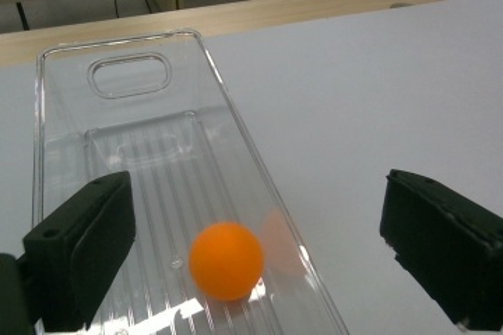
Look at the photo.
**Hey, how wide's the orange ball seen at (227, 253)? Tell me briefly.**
I'd say 3.8cm.

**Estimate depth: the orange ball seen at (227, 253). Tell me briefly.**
15.3cm from the camera.

